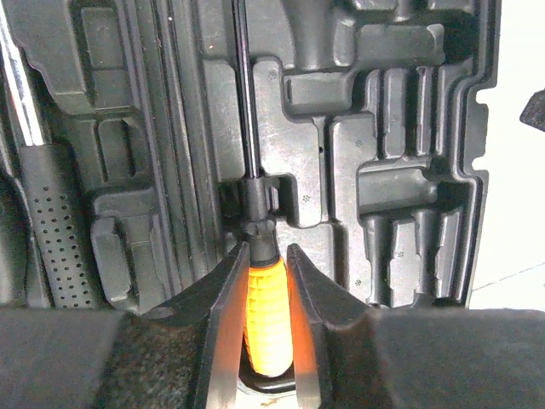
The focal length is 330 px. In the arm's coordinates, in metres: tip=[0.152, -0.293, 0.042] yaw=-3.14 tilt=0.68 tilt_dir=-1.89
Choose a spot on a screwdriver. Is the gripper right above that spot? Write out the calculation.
Screwdriver: at (49, 179)
Going straight down, the gripper lands at: (262, 243)
Offset right in the image ≈ -0.088 m
Offset up in the image ≈ 0.032 m
Image right, in the arm's axes = (cos(yaw), sin(yaw)) = (cos(-3.14), sin(-3.14)) = (-1.000, -0.002)
Image up, in the arm's axes = (-sin(yaw), cos(yaw)) = (0.002, -1.000)
Move = offset right × image right + offset up × image up = -0.088 × (-1.000, -0.002) + 0.032 × (0.002, -1.000) = (0.088, -0.032) m
Goal = tip + move = (0.152, -0.293) + (0.088, -0.032) = (0.240, -0.325) m
Length of the move = √(0.088² + (-0.032)²) = 0.094 m
Lined up (within 0.02 m)? 0.094 ≥ 0.02, so no
